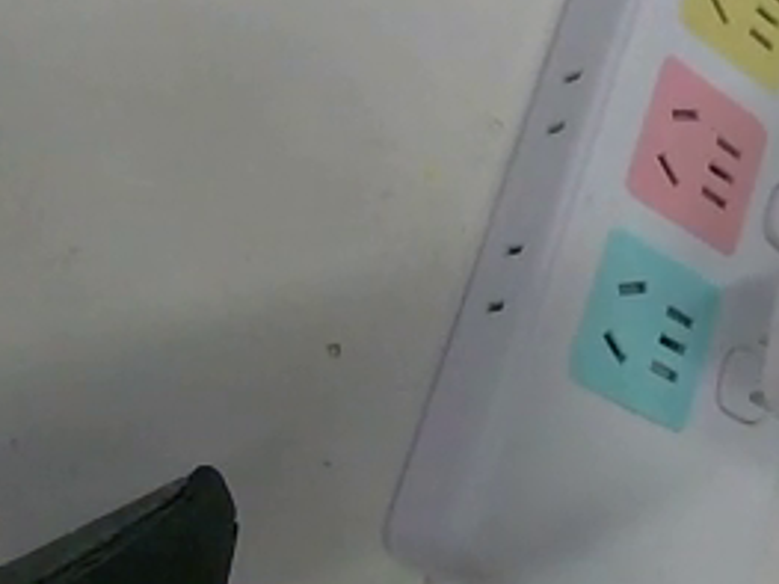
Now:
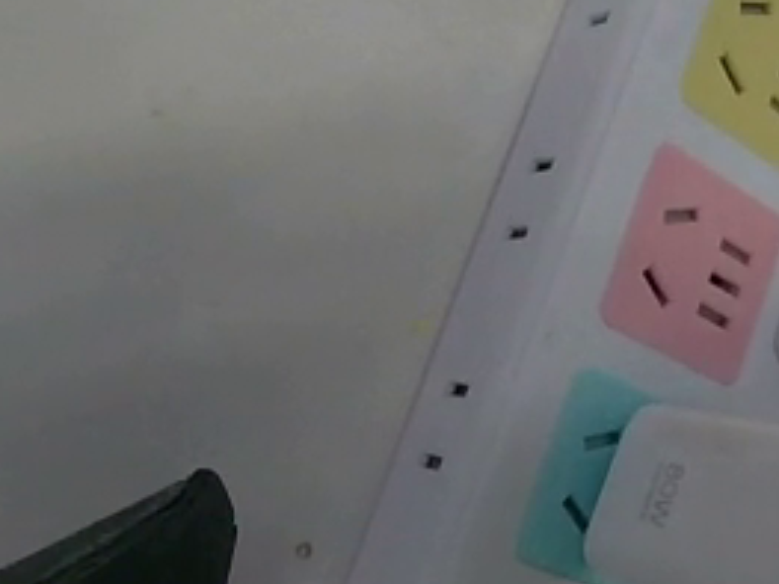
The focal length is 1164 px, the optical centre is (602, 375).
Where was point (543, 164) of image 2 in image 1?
[572, 76]
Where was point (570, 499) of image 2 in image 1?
[608, 334]
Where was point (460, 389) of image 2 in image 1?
[515, 250]
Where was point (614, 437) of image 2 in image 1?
[642, 286]
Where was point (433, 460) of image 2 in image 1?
[496, 307]
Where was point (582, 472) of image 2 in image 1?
[618, 312]
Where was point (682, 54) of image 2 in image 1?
out of view
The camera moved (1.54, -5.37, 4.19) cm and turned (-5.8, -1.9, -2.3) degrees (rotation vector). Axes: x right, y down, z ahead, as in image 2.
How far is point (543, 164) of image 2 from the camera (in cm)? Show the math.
In image 1: (572, 76)
Lens distortion: small
With the camera's turn undone = (572, 76) rotated by (5.8, 1.9, 2.3) degrees = (625, -54)
Shift in y = -54 - 164 = -218 px
Pixels from centre = -54 - 375 = -429 px
Depth = (focal length × move down - pixels from centre × move ahead) / shift = (1164 × (-5.37) - (-429) × 4.19) / (-218) = (-6250.68 - (-1797.51)) / (-218) = -4453.17 / (-218) = 20.4 cm
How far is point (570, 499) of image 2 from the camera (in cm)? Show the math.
In image 1: (608, 334)
Lens distortion: small
With the camera's turn undone = (608, 334) rotated by (5.8, 1.9, 2.3) degrees = (651, 216)
Shift in y = 216 - 499 = -283 px
Pixels from centre = 216 - 375 = -159 px
Depth = (focal length × move down - pixels from centre × move ahead) / shift = (1164 × (-5.37) - (-159) × 4.19) / (-283) = (-6250.68 - (-666.21)) / (-283) = -5584.47 / (-283) = 19.7 cm
